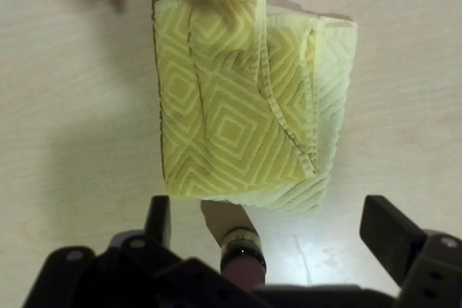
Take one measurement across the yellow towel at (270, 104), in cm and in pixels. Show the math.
Real span ≈ 19.0 cm
Opposite edges: (160, 92), (343, 113)
Span in the image = √((343 - 160)² + (113 - 92)²) = 184 px
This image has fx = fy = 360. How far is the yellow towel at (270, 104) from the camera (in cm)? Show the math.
Depth = focal length · real span / span in the image = 360 · 19.0 / 184 = 37.2 cm
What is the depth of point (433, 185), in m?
0.394
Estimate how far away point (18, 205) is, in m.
0.438
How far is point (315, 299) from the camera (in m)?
0.092
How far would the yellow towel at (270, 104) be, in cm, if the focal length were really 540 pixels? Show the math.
Depth = focal length · real span / span in the image = 540 · 19.0 / 184 = 55.8 cm
